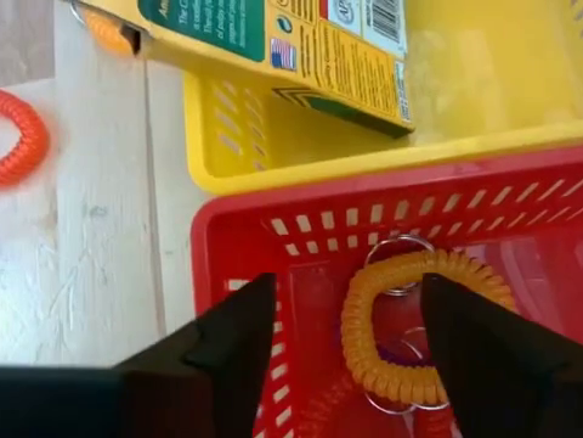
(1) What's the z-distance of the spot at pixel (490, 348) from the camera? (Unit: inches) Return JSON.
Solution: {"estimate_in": 2.7}
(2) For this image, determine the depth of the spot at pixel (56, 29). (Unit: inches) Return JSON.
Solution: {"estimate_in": 7.5}
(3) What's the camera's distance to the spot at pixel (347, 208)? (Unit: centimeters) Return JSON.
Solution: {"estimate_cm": 10.6}
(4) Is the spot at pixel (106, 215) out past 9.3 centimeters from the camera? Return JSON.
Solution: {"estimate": true}
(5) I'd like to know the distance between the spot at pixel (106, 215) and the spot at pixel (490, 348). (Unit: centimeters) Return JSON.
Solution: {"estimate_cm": 15.1}
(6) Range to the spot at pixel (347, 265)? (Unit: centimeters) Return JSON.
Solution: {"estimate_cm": 14.7}
